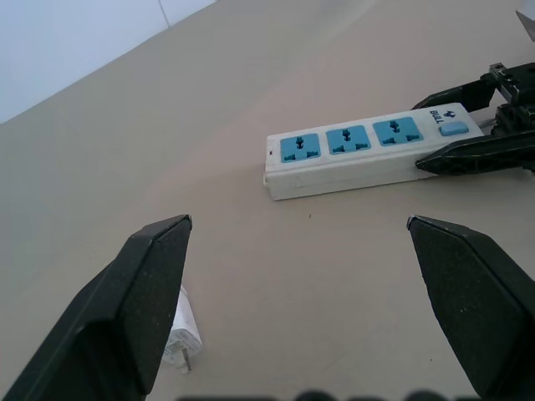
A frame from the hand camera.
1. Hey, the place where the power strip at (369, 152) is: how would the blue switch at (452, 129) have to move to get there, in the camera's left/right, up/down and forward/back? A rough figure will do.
left: 64mm, down: 18mm and forward: 7mm
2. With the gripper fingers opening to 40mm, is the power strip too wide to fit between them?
yep
